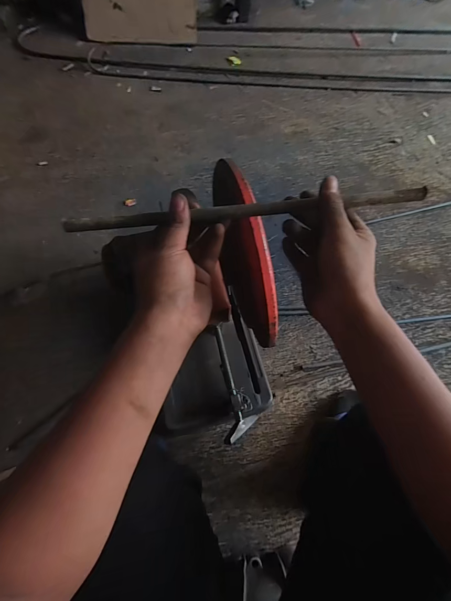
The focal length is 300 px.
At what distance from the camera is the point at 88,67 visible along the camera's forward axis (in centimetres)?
134.2

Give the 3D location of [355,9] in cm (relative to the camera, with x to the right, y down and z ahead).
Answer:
(77.3, -173.2, 176.6)

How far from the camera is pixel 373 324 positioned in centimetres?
24.1

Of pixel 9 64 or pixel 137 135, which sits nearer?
pixel 137 135

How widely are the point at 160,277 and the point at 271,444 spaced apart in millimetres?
616

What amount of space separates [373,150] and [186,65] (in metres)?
0.96

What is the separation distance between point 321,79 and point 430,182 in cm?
74.5

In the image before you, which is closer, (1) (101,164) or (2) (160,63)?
(1) (101,164)

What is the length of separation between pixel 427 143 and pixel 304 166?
52.6 cm

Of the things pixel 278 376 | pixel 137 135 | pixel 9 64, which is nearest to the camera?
pixel 278 376

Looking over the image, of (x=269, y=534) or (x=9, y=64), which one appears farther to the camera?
(x=9, y=64)

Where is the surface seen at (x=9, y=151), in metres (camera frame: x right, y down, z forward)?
(-0.793, -0.547, 1.087)

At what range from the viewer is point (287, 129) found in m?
1.21

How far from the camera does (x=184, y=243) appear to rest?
267 mm

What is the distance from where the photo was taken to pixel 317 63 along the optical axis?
143.5 cm

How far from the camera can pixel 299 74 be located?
4.622 ft

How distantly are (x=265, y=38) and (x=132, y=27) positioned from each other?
666 millimetres

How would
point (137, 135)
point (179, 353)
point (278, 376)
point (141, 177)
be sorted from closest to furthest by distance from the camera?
point (179, 353) < point (278, 376) < point (141, 177) < point (137, 135)

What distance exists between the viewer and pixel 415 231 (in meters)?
0.99

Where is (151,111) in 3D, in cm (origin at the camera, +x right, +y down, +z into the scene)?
(-31.0, -79.7, 124.9)

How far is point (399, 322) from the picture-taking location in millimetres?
854

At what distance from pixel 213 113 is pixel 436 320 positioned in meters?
1.15

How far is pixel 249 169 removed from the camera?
1118mm
